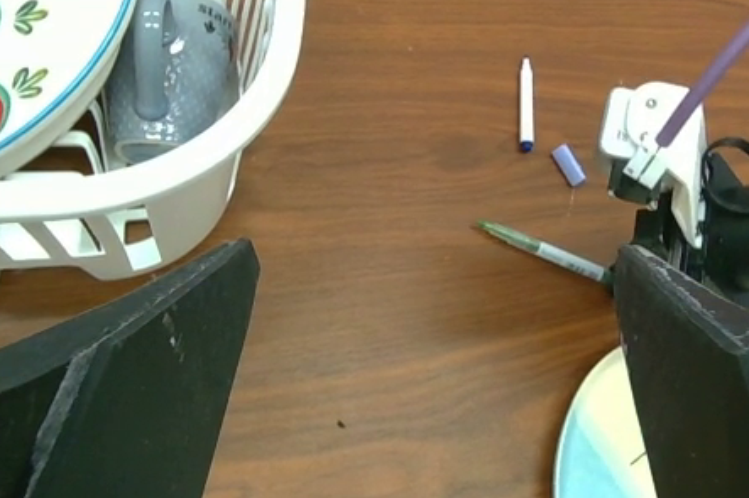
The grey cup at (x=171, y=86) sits 0.258 m from the gripper's fingertips.
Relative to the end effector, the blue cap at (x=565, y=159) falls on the right.
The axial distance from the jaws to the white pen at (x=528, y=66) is 0.314 m.
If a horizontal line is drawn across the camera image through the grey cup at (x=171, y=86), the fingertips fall below it.
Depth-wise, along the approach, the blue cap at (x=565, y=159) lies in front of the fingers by 0.236 m.
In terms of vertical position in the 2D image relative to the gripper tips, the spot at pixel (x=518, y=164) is further up.
